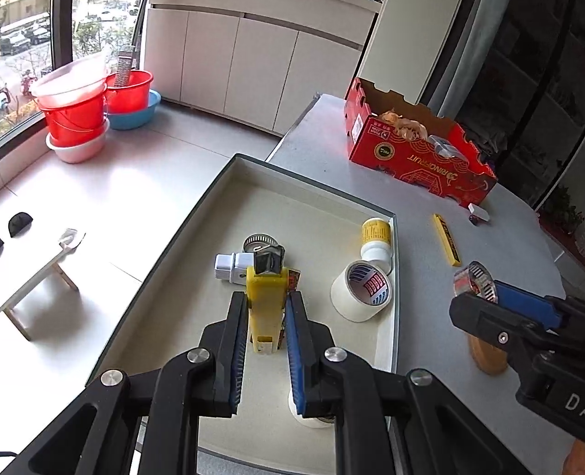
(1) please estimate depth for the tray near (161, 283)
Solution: 21.2 centimetres
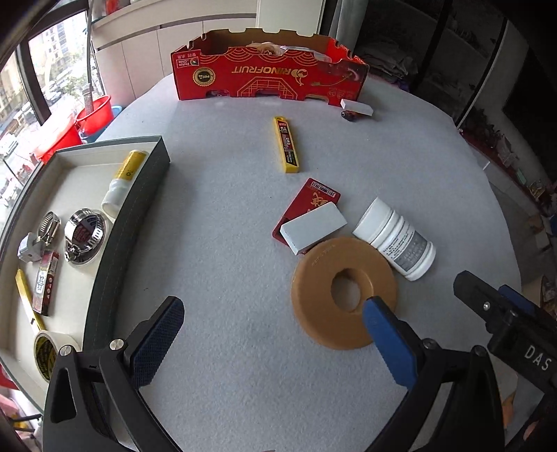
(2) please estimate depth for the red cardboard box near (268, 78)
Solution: 24.8 centimetres
